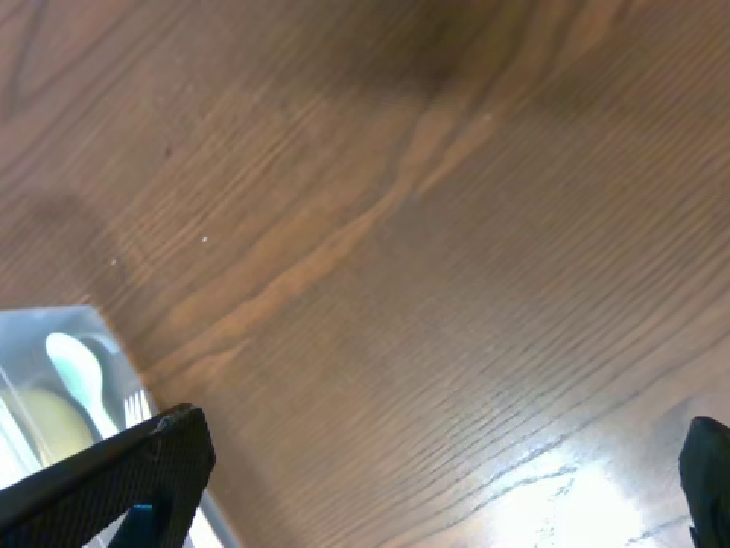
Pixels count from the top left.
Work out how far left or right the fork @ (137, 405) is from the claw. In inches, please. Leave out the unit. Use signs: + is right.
-8.3

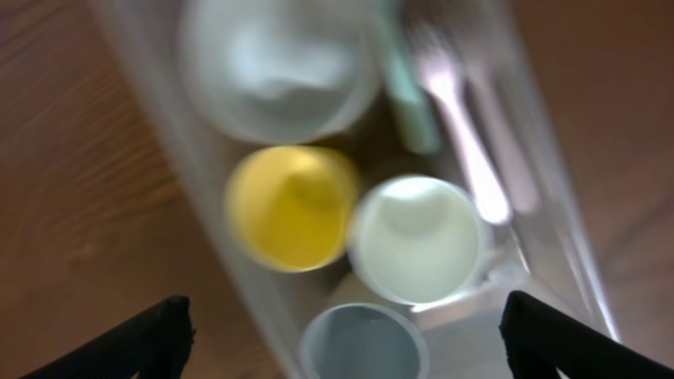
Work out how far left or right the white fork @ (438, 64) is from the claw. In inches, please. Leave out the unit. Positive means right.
+2.9

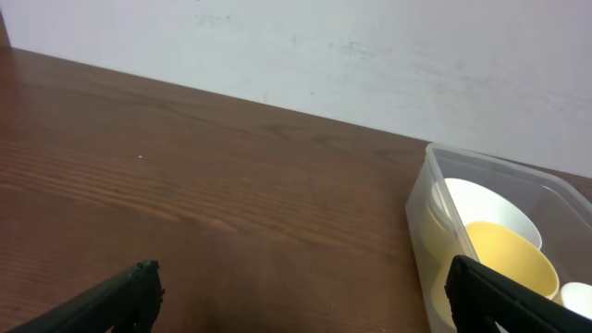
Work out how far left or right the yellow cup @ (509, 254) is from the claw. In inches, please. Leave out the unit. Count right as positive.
+7.5

